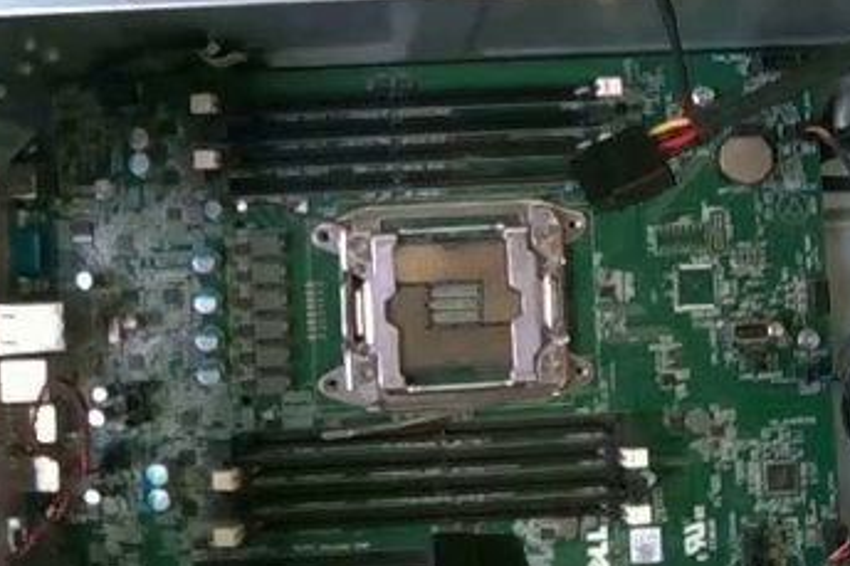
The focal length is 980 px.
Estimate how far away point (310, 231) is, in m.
0.369
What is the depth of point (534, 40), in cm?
34.5
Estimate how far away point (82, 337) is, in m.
0.366
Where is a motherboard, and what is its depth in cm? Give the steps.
Pixel: (364, 332)
Edge pixels: (82, 385), (830, 349)
Apparent span = √((830 - 82)² + (385 - 349)²) = 749 px
Actual span ≈ 28.4 cm
Distance = focal length · actual span / apparent span = 980 · 28.4 / 749 = 37.2 cm
